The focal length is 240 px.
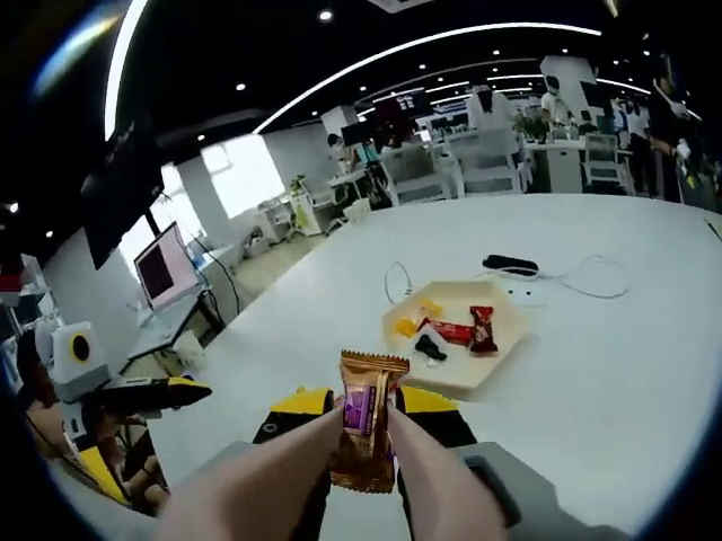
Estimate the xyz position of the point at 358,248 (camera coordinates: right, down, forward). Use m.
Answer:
(-0.022, -0.096, 0.749)

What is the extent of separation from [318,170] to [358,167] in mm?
1984

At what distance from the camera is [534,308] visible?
306 millimetres

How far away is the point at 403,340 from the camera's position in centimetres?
34.9

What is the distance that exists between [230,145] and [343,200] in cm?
323.3

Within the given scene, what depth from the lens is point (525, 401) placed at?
0.201 meters

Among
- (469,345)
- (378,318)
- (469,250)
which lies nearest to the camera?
(469,345)

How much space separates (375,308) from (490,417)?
297mm

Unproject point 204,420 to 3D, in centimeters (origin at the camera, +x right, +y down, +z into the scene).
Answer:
(-30.6, 27.2, 31.7)

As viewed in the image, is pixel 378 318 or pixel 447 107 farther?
pixel 447 107

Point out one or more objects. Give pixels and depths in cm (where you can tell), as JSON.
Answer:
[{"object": "pale wooden tray", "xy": [454, 370], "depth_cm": 27.6}, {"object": "white cable", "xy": [600, 296]}]

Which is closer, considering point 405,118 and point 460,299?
point 460,299

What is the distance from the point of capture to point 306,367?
0.380 metres

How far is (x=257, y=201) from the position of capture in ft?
15.761

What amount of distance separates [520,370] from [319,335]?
351 millimetres

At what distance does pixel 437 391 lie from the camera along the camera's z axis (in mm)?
266

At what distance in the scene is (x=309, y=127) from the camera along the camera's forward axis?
18.072ft

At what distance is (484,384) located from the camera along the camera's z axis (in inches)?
9.68
